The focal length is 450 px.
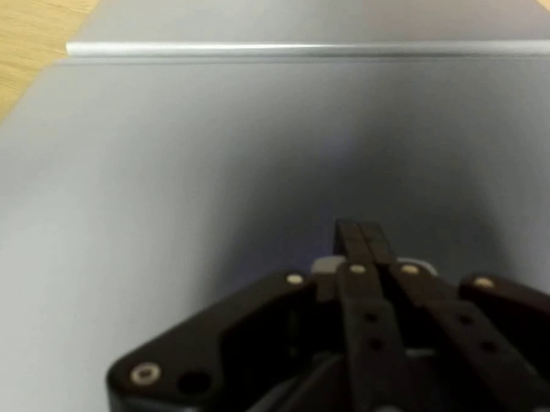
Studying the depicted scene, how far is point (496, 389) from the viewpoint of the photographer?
7.6 cm

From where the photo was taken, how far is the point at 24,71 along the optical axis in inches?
27.53

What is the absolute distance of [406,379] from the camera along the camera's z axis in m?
0.081

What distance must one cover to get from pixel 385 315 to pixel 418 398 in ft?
0.086

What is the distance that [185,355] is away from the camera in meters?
0.096

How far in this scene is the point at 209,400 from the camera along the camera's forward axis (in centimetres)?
8.7

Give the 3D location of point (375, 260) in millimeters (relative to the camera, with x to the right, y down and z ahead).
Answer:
(31, 17, 140)

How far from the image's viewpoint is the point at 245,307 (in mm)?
113

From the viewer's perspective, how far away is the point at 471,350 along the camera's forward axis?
0.090 m

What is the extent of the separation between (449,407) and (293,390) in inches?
1.16

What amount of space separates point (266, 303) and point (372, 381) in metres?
0.040

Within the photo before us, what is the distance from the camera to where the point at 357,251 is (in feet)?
0.484

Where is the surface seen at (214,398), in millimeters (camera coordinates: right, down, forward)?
(-12, 39, 90)

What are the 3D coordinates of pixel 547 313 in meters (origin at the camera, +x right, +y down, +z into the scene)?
(0.065, 0.026, 0.108)

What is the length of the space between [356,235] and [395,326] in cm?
6.5

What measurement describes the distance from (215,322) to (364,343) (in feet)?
0.117

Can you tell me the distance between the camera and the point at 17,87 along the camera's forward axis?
72.0 cm
